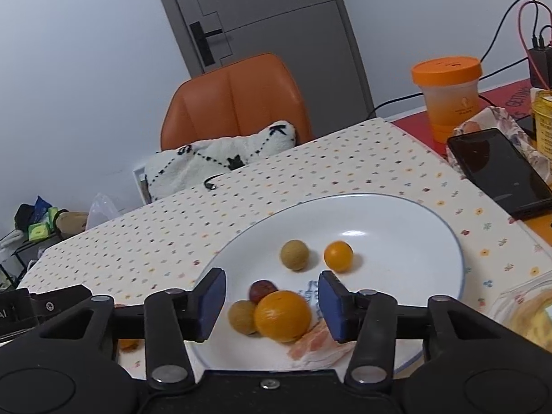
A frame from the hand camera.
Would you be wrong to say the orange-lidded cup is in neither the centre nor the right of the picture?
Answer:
Yes.
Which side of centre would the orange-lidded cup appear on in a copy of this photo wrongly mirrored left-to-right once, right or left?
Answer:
Left.
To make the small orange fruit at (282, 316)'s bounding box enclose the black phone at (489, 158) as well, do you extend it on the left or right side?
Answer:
Right.
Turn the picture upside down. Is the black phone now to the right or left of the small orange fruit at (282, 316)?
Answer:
Left.
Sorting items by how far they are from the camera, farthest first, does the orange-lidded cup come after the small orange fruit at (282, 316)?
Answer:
No.
